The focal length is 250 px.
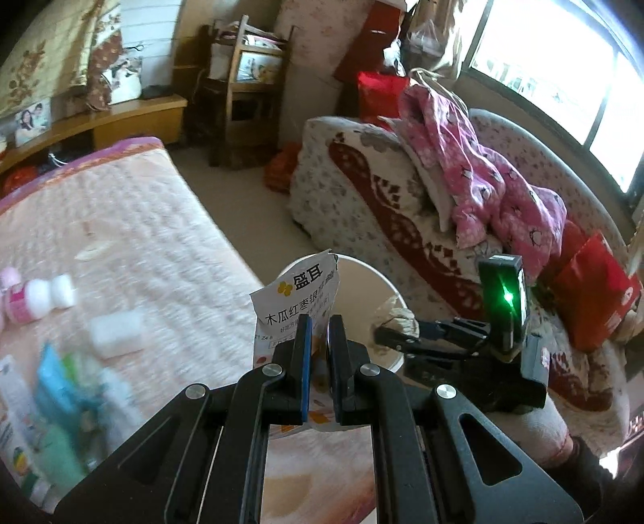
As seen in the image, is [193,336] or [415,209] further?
[415,209]

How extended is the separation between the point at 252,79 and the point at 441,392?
4.937ft

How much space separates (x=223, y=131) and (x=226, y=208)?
0.450 meters

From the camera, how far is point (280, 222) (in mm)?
1121

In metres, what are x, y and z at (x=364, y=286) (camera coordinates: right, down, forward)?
(0.097, 0.050, 0.529)

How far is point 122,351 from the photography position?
0.595ft

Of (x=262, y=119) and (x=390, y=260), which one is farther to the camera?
(x=262, y=119)

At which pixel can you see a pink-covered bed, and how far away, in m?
(121, 242), 0.276 m

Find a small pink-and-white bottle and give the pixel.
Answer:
(36,300)

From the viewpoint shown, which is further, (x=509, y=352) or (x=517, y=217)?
(x=517, y=217)

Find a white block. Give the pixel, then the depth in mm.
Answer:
(117,334), 167 mm

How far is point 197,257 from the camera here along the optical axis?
11.91 inches

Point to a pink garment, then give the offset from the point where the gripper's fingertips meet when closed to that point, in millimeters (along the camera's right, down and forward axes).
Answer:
(483, 169), offset (507, -324, 471)

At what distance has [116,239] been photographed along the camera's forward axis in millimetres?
275

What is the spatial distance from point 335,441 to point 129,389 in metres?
0.209

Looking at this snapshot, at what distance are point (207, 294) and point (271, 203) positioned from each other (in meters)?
0.993

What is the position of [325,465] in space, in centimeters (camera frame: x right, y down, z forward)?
(0.6, 18.9, 17.7)

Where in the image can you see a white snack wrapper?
[296,300]

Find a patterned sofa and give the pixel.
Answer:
(362, 193)

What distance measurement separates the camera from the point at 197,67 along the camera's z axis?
3.476 feet

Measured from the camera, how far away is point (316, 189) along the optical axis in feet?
2.978

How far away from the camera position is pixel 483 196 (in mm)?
579

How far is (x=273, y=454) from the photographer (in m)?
0.173
